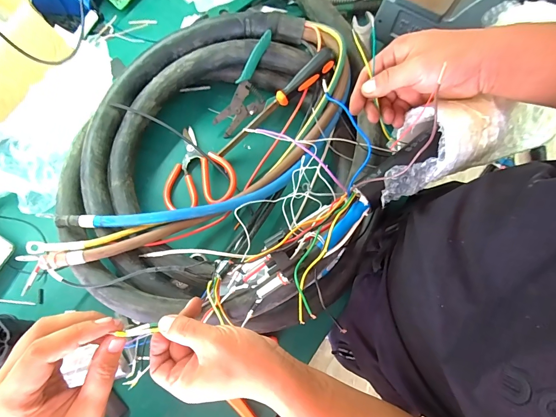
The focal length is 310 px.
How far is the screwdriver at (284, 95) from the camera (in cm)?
51.2
